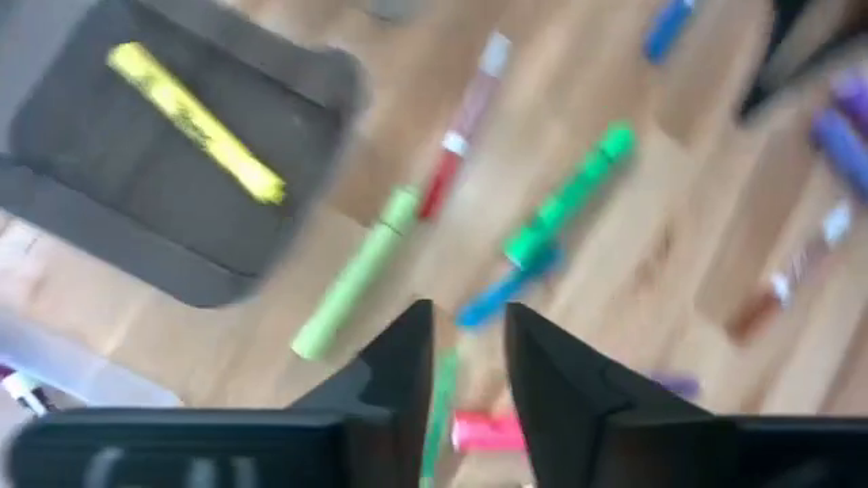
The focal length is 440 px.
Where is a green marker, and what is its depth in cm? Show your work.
Position in the image: (567, 202)
Opposite edges: (512, 262), (632, 129)
Span in pixels = √((632 − 512)² + (262 − 129)²) = 179 px
Physical span ≈ 12.7 cm
Distance = focal length × physical span / span in pixels = 440 × 12.7 / 179 = 31.2 cm
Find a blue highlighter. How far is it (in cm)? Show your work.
Position in the image: (486, 305)
Opposite edges: (459, 326), (559, 250)
Span in pixels = √((559 − 459)² + (326 − 250)²) = 126 px
Physical span ≈ 8.5 cm
Distance = focal length × physical span / span in pixels = 440 × 8.5 / 126 = 29.7 cm
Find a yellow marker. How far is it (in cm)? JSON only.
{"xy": [130, 60], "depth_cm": 25.5}
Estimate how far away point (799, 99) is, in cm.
33.1
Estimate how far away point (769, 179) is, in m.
0.32
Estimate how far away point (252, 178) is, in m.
0.25
